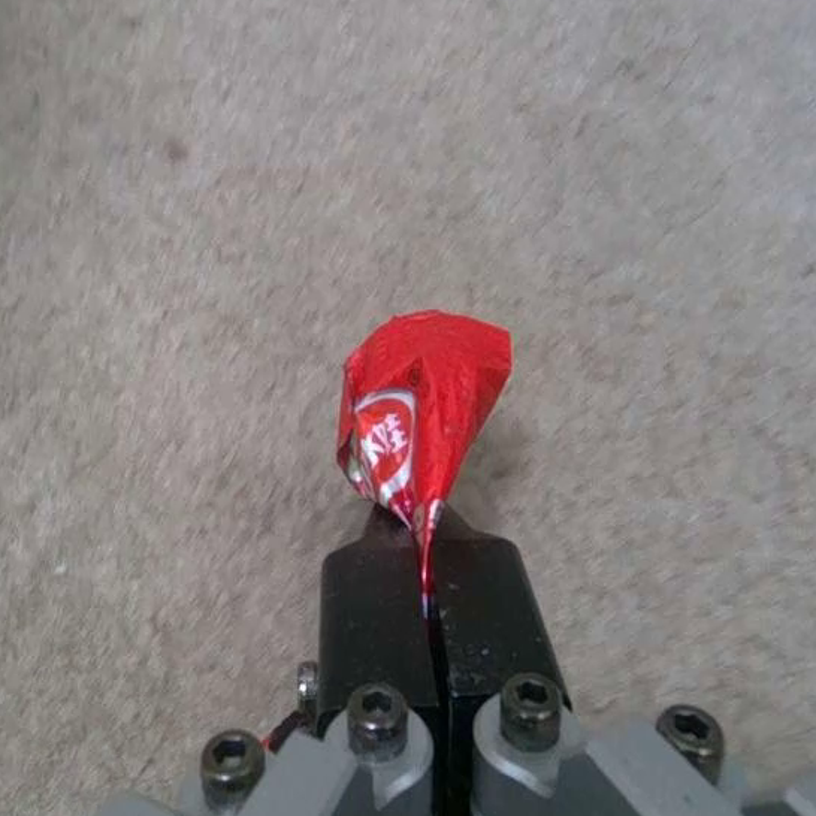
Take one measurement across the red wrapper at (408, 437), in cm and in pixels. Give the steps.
True size ≈ 2.4 cm
Opposite edges: (340, 411), (464, 458)
Size in the image = sqrt((464 - 340)^2 + (458 - 411)^2) = 133 px
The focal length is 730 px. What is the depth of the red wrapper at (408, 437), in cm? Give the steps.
Distance from the camera = focal length * true size / size in the image = 730 * 2.4 / 133 = 13.2 cm
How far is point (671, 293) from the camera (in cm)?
16.5
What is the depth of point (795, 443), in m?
0.149
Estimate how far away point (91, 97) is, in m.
0.192
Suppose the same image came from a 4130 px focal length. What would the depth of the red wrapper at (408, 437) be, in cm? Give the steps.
Distance from the camera = focal length * true size / size in the image = 4130 * 2.4 / 133 = 74.5 cm
